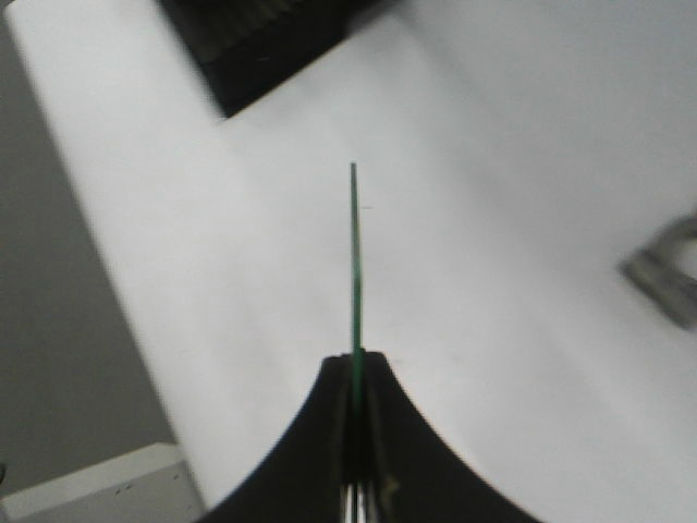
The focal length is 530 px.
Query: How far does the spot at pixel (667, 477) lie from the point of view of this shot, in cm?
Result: 21.4 centimeters
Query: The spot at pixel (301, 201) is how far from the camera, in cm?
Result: 31.0 centimeters
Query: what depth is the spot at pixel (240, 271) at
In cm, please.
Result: 30.1 centimeters
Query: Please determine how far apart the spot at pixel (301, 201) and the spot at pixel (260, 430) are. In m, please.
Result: 0.127 meters
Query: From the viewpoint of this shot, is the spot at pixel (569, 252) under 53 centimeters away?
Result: yep
